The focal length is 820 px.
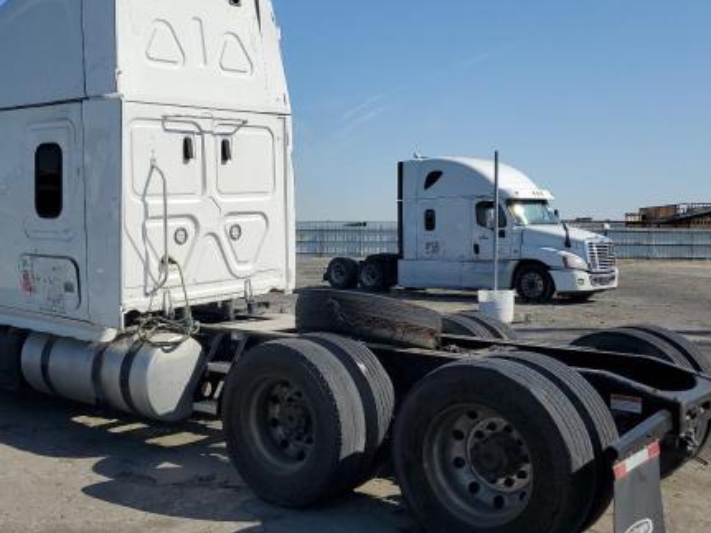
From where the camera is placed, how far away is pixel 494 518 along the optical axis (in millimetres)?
4382

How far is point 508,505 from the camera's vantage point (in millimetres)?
4448

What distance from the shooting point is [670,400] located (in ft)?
14.9

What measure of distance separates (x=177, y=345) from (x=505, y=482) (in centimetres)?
294

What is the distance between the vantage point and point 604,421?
14.1 ft

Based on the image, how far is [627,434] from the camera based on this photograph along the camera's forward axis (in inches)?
164

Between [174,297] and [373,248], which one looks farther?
[373,248]

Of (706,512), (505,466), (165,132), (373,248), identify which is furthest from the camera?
(373,248)

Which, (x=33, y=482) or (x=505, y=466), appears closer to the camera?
(x=505, y=466)

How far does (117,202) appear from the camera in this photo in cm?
616

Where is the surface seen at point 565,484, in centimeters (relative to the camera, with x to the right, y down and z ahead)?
(100, 105, 405)

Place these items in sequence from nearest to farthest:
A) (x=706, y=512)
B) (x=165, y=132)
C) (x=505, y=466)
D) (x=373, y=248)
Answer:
(x=505, y=466) → (x=706, y=512) → (x=165, y=132) → (x=373, y=248)

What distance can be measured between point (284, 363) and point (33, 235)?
9.86 feet

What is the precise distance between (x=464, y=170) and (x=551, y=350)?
13.3m

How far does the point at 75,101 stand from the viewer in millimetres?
6432

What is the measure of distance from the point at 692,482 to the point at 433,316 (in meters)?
2.11

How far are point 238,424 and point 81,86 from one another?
2994mm

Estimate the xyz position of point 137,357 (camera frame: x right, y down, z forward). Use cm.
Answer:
(-170, 71, 628)

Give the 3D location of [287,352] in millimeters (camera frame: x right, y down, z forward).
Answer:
(-433, 546, 5201)

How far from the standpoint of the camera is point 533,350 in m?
5.82

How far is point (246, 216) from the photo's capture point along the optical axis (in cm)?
740

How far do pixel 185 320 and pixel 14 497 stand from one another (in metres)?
1.92

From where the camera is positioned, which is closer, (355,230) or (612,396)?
(612,396)
